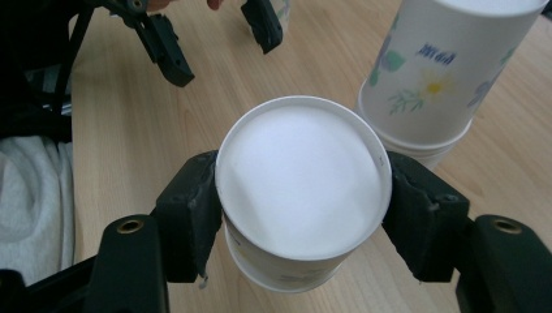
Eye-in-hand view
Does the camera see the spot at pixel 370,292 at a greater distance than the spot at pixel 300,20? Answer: no
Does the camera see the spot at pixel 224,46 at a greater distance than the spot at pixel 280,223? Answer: yes
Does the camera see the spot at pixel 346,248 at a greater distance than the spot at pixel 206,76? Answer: no
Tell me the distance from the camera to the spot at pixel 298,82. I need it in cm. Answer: around 33.2 centimetres
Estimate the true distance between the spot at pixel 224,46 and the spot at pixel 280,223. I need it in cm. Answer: around 34.4 centimetres
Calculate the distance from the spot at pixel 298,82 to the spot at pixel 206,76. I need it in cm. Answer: around 11.3 centimetres
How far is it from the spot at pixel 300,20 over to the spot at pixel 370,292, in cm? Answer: around 34.3 centimetres
